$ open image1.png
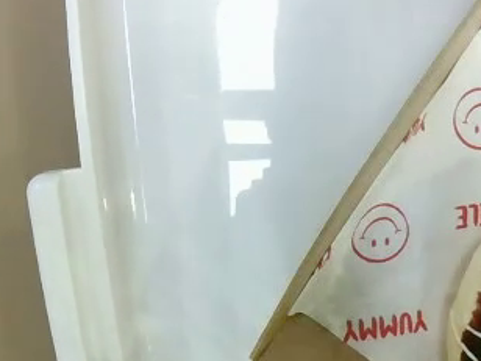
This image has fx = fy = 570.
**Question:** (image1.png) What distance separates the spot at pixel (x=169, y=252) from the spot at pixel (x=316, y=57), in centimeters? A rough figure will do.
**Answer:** 7 centimetres

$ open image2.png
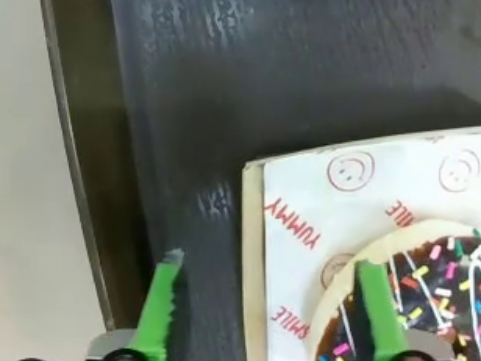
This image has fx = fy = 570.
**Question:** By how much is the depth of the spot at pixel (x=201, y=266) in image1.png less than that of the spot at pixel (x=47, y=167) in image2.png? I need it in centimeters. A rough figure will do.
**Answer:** 23 centimetres

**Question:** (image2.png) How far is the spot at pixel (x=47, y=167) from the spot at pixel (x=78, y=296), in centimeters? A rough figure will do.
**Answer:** 11 centimetres

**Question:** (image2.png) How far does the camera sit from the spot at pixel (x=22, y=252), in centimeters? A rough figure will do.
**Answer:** 41 centimetres

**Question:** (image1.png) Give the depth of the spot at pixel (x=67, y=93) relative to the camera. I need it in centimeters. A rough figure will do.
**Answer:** 17 centimetres

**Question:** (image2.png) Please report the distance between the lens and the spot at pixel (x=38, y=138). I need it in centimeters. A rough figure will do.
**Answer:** 39 centimetres

